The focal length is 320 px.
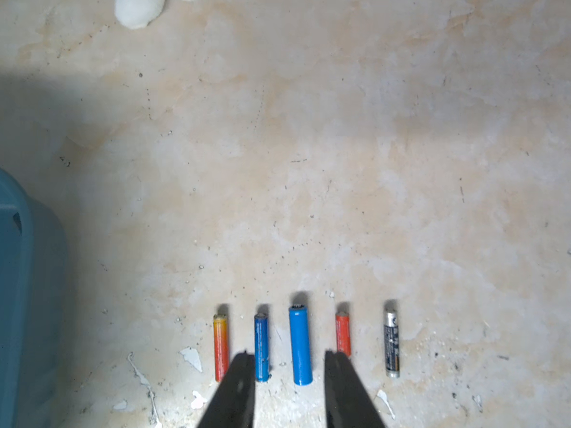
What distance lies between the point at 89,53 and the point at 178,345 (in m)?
0.231

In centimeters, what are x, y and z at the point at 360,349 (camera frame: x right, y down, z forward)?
(5.5, 9.2, 24.7)

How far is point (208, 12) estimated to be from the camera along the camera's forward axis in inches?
9.92

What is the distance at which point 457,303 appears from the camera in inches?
9.69

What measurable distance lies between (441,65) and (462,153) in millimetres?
66

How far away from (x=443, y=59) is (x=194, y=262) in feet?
0.794

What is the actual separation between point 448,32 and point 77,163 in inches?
12.19

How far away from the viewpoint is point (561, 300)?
24.5 cm

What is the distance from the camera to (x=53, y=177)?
253mm

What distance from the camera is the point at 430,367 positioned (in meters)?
0.246

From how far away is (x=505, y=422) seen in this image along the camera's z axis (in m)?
0.245

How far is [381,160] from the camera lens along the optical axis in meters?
0.248

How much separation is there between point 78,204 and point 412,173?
0.263 meters

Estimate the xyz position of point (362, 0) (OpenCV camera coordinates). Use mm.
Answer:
(62, -160, 250)

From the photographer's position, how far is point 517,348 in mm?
245

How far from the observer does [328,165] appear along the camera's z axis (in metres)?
0.249

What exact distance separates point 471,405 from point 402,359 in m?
0.055

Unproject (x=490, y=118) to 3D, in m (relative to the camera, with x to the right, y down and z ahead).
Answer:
(0.155, -0.069, 0.247)
